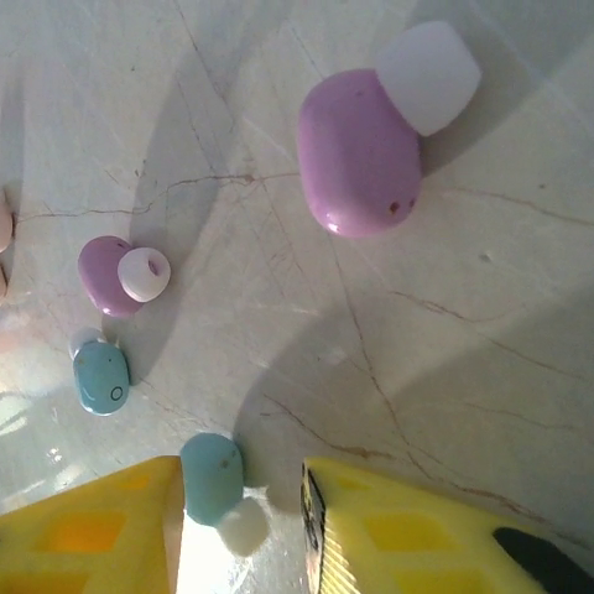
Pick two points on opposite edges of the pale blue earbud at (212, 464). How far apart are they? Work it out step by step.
Actual span ~ 2.0 cm
Edge pixels: (209, 432), (219, 522)
Apparent span = sqrt((219 - 209)**2 + (522 - 432)**2) = 91 px
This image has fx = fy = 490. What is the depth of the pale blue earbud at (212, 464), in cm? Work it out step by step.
Distance = focal length * actual span / apparent span = 490 * 2.0 / 91 = 10.8 cm
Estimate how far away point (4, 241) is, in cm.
19.2
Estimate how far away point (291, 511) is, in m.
0.104
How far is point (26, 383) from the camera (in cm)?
23.0
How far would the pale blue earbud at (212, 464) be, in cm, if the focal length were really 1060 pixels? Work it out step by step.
Distance = focal length * actual span / apparent span = 1060 * 2.0 / 91 = 23.3 cm
